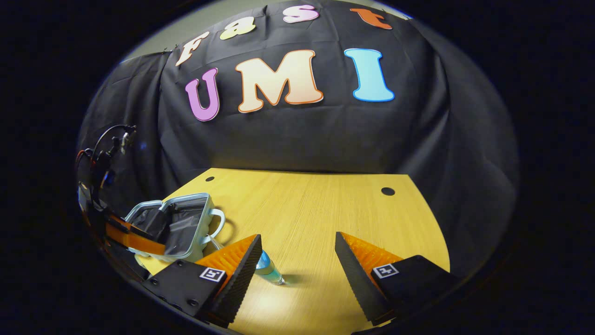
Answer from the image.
- Given the surface at x=391, y=106 and the surface at x=184, y=226, return the one closer to the camera.
- It's the surface at x=184, y=226.
- dist the surface at x=273, y=63 to the surface at x=393, y=215 in centimetres?
- roughly 82.4 centimeters
- I want to know how far the surface at x=273, y=63 is from the camera. Use centimetres.
- 48.7 centimeters.
- When you look at this picture and think about how far things are from the camera, which would you say is nearer, the surface at x=421, y=165 or the surface at x=245, y=231?
- It looks like the surface at x=245, y=231 is nearer.
- Now determine: the surface at x=393, y=215 or the surface at x=354, y=241, which is farther from the camera?
- The surface at x=393, y=215 is the more distant one.
